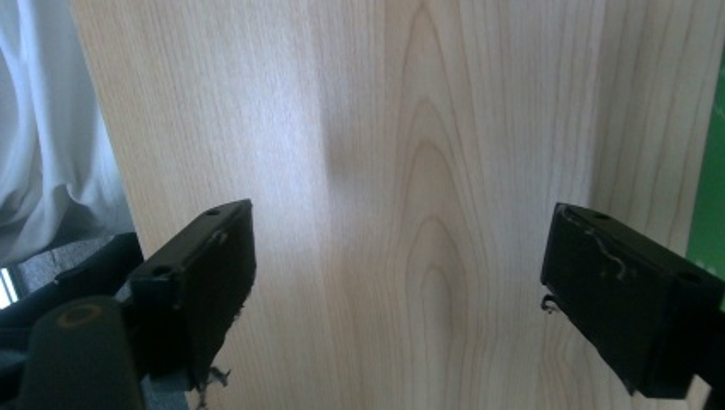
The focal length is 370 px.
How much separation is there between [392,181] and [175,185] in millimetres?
88

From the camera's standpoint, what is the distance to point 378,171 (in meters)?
0.14

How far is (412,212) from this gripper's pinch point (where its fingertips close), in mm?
36

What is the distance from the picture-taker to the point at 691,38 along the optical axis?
121 millimetres

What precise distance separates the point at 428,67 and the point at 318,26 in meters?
0.04

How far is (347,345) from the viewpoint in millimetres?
168

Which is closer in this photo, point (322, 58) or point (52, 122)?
point (322, 58)

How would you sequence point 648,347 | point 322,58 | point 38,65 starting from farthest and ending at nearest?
point 38,65
point 322,58
point 648,347

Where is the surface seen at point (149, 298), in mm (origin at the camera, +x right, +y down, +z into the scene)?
(-36, 16, 62)

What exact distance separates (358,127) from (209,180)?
64 mm

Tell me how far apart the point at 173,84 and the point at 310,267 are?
8.9 centimetres

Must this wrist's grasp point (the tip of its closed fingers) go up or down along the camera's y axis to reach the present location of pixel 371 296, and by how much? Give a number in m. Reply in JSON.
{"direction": "down", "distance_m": 0.033}

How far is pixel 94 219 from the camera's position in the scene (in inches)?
9.31

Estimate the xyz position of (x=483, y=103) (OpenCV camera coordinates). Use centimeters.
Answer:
(4.3, -3.6, 13.2)

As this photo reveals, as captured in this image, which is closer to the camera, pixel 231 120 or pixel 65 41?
pixel 231 120

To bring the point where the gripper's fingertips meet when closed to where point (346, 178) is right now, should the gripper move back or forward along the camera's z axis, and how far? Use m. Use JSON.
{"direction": "forward", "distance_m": 0.032}

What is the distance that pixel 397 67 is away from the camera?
0.13 meters

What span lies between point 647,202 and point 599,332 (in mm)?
88

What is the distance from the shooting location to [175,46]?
0.13m

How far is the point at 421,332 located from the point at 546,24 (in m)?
0.13

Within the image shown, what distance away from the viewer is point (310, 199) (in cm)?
14.8

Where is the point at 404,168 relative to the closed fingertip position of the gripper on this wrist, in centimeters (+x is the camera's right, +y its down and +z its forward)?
(0.7, -2.0, 2.9)

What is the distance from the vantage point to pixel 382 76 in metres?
0.13

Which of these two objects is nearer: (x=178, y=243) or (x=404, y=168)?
(x=178, y=243)

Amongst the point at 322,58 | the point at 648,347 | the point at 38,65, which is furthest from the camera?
the point at 38,65

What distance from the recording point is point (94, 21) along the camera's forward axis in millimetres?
134

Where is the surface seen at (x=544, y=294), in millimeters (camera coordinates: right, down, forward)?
(75, 37, 153)
